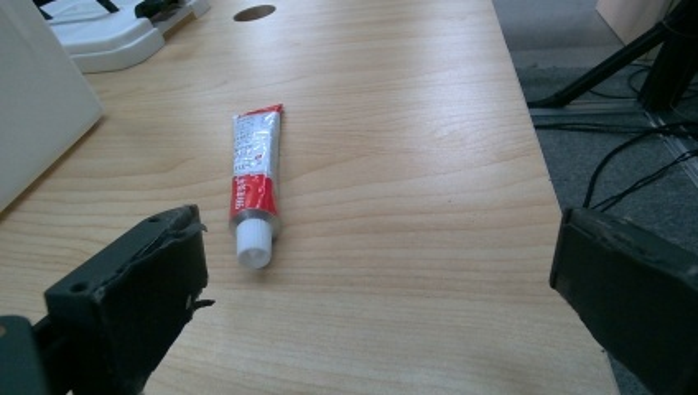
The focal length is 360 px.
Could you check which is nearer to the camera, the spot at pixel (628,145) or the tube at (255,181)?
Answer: tube at (255,181)
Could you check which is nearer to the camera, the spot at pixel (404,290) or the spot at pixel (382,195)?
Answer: spot at pixel (404,290)
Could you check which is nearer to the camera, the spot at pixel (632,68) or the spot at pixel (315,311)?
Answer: spot at pixel (315,311)
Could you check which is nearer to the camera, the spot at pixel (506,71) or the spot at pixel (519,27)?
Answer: spot at pixel (506,71)
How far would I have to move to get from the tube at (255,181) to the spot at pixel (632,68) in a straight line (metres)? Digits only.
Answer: 1.627
